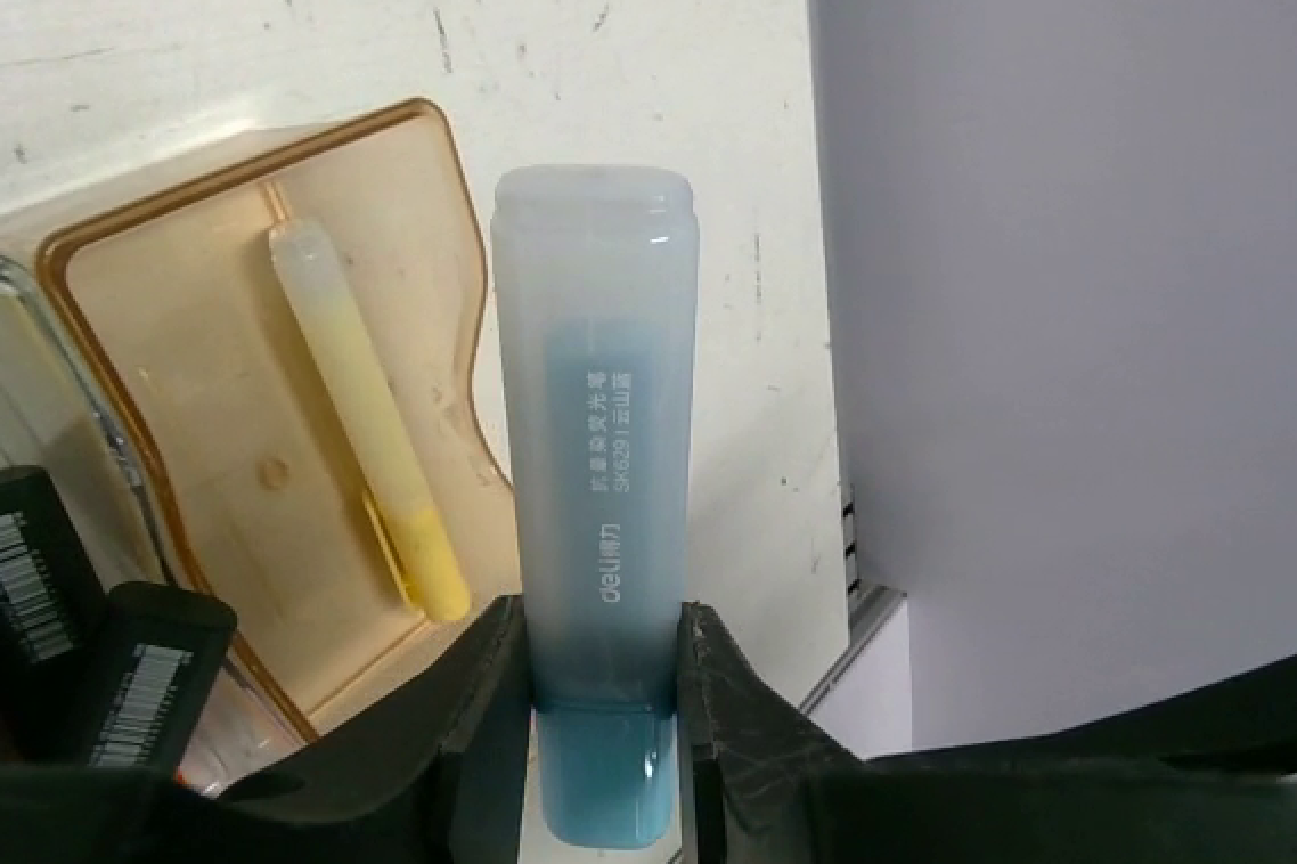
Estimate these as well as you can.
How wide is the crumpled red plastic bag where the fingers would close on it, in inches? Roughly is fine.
I can't answer that: there isn't a crumpled red plastic bag in the photo.
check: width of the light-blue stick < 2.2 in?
yes
